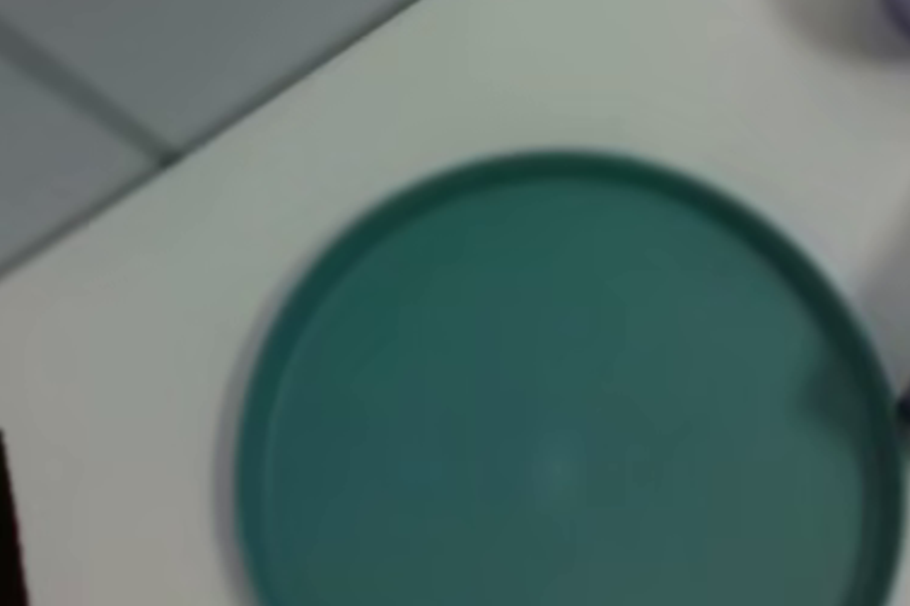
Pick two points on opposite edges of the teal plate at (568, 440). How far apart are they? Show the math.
Physical span ≈ 19.9 cm
Opposite edges: (242, 423), (894, 423)
Apparent span = 894 − 242 = 652 px
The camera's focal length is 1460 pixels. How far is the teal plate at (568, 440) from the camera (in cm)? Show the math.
Distance = focal length × physical span / apparent span = 1460 × 19.9 / 652 = 44.6 cm
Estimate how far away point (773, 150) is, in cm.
47.6
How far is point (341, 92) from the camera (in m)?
0.52
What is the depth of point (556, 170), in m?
0.48
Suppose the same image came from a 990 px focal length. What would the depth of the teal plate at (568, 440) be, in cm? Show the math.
Distance = focal length × physical span / apparent span = 990 × 19.9 / 652 = 30.2 cm
